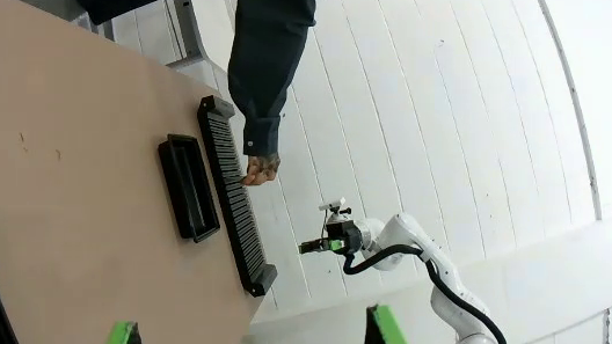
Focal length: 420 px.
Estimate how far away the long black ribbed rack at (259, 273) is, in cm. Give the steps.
Physical size ≈ 47.6 cm
Opposite edges: (211, 96), (262, 294)
Size in the image = sqrt((262 - 211)^2 + (294 - 96)^2) = 204 px
Distance from the camera = focal length * physical size / size in the image = 420 * 47.6 / 204 = 98.0 cm
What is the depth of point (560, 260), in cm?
188.1
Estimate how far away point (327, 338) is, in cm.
209.8
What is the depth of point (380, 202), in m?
2.074
